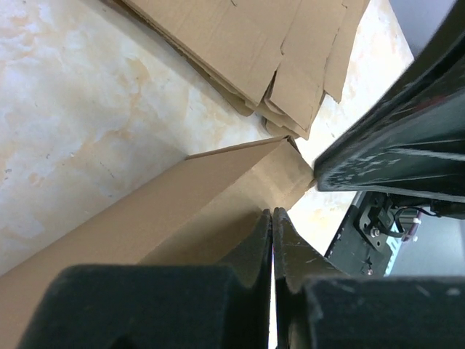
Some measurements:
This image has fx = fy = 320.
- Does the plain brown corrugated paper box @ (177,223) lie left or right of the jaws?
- Left
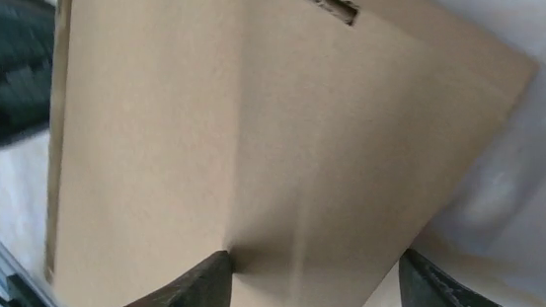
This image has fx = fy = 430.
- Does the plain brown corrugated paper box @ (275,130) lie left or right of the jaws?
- Left
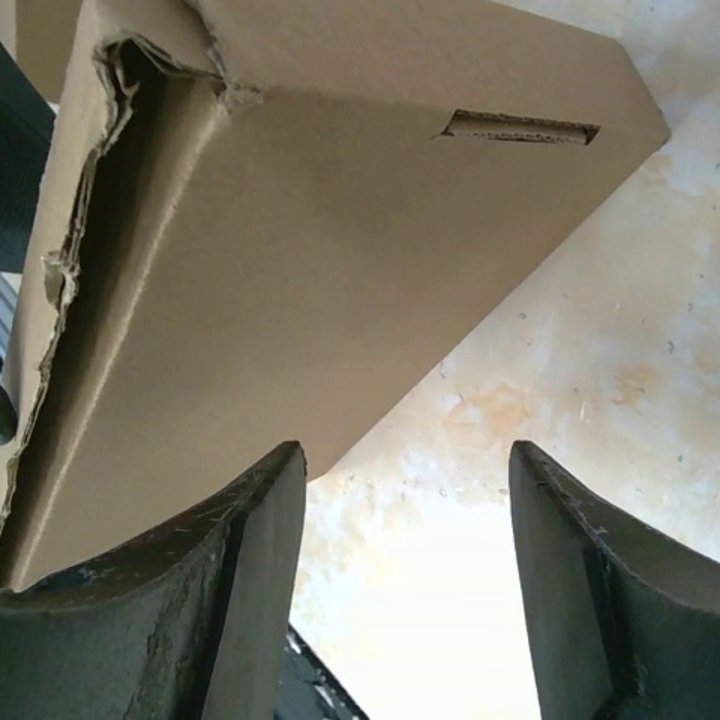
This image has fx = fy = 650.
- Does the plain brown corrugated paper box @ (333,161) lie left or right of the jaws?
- Left
